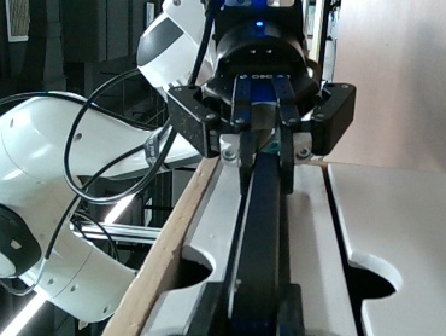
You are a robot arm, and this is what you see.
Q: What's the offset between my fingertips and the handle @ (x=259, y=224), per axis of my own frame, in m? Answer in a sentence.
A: The fingertips need to go 0.002m to the right, 0.025m up and 0.021m forward.
